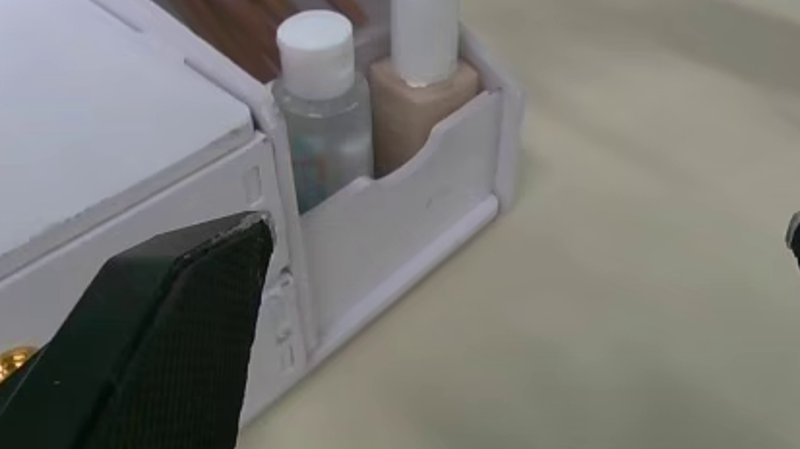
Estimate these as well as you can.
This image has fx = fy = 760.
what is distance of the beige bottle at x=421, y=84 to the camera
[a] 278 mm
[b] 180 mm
[a]
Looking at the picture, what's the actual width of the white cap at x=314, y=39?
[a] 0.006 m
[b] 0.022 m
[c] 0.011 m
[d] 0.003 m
[b]
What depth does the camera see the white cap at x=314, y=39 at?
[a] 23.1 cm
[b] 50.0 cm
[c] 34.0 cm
[a]
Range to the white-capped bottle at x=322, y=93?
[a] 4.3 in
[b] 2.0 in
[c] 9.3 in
[c]
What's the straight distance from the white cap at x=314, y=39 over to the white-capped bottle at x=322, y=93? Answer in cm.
1.7 cm
